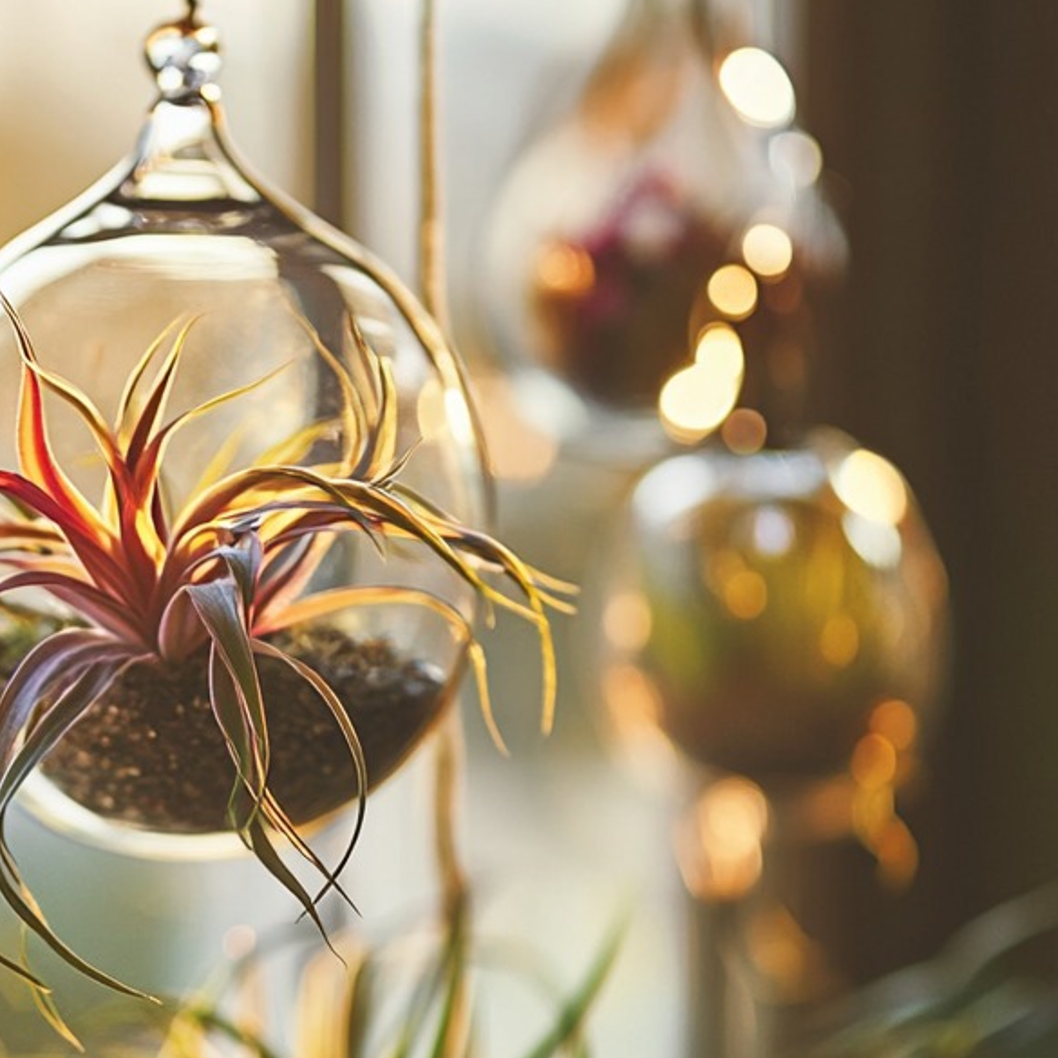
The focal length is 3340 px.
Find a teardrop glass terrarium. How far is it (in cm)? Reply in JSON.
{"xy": [199, 496], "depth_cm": 57.1}
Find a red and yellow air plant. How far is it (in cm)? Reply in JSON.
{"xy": [178, 595], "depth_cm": 55.7}
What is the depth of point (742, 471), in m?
0.840
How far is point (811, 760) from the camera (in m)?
0.844
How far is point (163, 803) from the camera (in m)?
0.590
